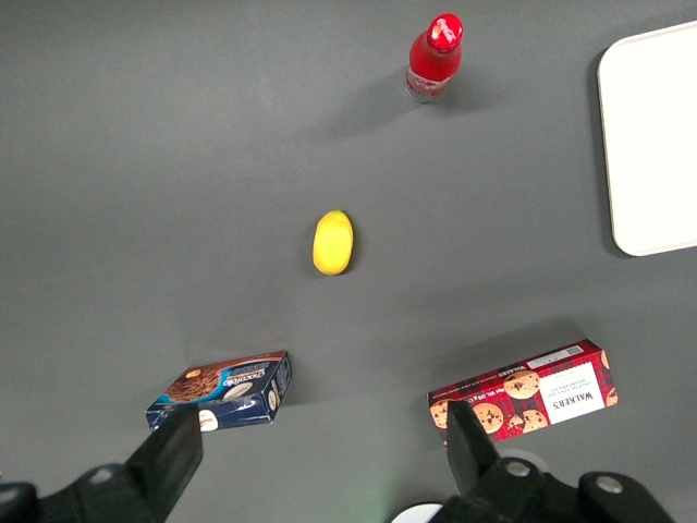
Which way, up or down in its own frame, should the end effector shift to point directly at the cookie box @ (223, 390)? down
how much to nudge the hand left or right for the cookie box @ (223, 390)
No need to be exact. 13 cm left
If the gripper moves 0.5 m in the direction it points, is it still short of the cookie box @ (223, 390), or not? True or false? false
